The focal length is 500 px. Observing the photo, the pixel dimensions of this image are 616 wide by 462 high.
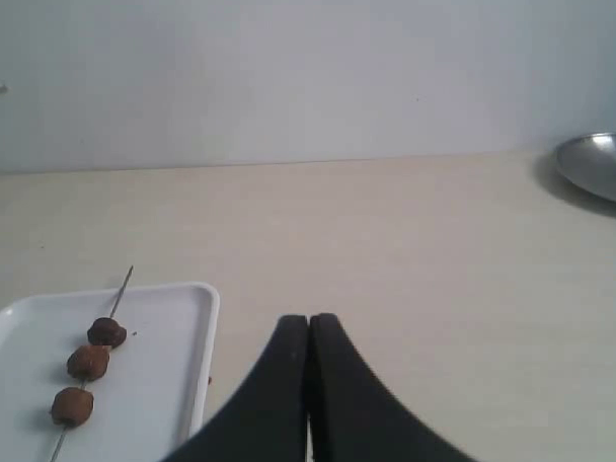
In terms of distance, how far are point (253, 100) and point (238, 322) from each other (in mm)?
331

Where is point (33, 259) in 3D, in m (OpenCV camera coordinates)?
(-0.280, 0.029, 0.513)

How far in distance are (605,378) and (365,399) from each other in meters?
0.336

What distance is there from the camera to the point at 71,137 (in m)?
0.682

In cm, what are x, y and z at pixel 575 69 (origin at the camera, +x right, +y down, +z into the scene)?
(31.5, -19.0, 58.8)

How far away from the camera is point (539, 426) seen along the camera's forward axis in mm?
319

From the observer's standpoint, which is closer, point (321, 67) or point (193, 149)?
point (321, 67)

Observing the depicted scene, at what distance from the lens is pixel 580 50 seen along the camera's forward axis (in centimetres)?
57.6

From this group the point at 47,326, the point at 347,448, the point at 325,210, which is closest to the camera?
the point at 347,448

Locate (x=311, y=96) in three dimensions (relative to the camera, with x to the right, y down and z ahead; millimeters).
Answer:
(4, -171, 628)

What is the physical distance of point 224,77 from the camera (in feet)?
2.038

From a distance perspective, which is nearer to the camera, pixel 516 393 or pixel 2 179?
pixel 516 393

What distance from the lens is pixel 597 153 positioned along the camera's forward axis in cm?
60.4

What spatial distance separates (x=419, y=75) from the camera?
23.77 inches

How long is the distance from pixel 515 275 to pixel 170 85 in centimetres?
46.1

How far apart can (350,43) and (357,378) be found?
21.99 inches

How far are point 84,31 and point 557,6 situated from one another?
0.548 metres

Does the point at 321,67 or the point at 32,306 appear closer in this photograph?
the point at 32,306

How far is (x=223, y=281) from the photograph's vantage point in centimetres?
46.3

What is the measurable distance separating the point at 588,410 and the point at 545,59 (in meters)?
0.419

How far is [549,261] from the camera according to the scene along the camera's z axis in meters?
0.459

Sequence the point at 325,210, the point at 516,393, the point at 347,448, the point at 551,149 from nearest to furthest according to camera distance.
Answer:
the point at 347,448
the point at 516,393
the point at 325,210
the point at 551,149

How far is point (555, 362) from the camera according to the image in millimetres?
361
